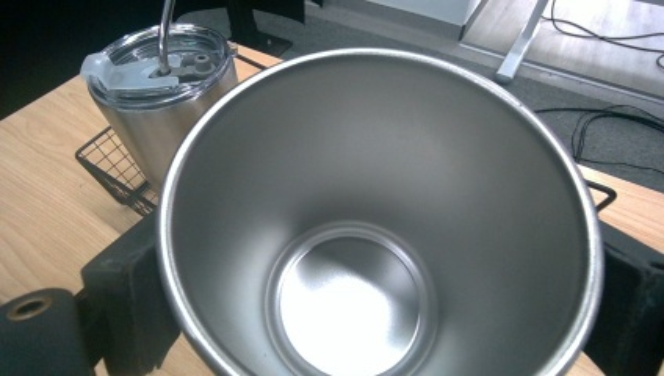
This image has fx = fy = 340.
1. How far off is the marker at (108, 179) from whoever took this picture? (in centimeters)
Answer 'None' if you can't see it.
None
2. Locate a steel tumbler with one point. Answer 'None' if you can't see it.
(162, 91)
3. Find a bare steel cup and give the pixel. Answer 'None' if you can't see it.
(376, 195)
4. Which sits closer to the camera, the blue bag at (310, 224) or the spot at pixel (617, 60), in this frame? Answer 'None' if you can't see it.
None
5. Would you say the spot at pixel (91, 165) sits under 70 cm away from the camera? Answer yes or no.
yes
